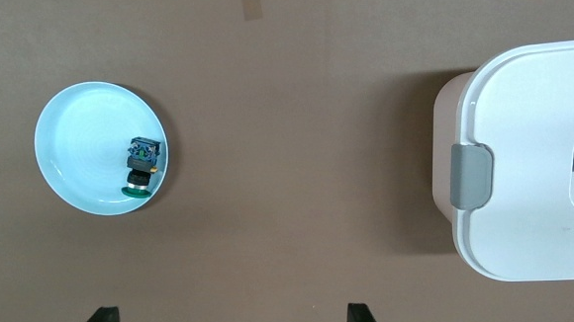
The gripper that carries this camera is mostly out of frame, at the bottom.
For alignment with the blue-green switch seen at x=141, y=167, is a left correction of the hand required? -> yes
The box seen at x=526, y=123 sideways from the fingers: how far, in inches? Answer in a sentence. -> The TCP must translate sideways to align with the box seen at x=526, y=123, by 10.1 in to the right.
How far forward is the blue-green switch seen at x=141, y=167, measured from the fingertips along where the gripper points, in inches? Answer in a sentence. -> To be level with the blue-green switch seen at x=141, y=167, the gripper must still advance 13.6 in.
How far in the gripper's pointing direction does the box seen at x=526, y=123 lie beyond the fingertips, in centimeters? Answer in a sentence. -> In the gripper's forward direction, the gap from the tips to the box seen at x=526, y=123 measures 19.7 cm.
